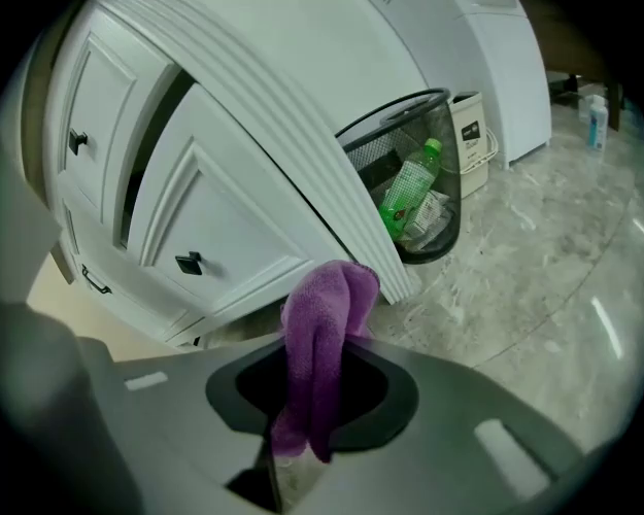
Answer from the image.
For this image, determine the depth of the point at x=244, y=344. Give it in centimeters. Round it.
8 cm
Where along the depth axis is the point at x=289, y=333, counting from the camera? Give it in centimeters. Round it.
8 cm
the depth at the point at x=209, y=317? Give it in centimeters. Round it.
24 cm
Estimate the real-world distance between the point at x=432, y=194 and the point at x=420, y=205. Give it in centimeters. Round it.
4 cm
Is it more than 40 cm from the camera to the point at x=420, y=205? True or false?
false
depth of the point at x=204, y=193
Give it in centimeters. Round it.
12 cm
